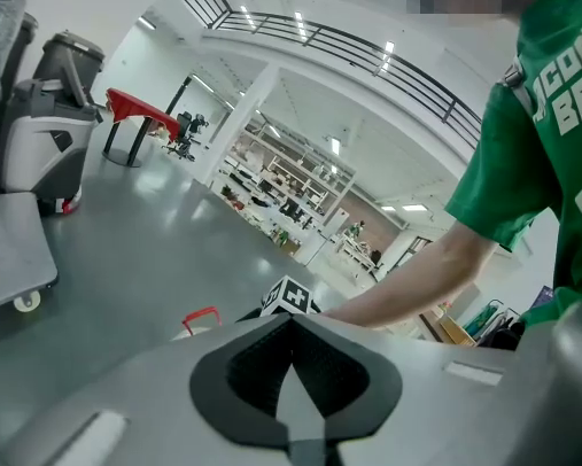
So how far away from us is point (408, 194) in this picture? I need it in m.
Approximately 4.07 m.

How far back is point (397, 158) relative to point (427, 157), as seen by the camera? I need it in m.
Approximately 1.10 m.

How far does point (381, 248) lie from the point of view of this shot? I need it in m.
Its depth is about 7.07 m.

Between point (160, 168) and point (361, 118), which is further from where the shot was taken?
It's point (361, 118).

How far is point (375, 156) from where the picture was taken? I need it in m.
Looks like 3.65 m.

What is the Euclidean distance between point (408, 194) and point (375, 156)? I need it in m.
Roughly 1.42 m.

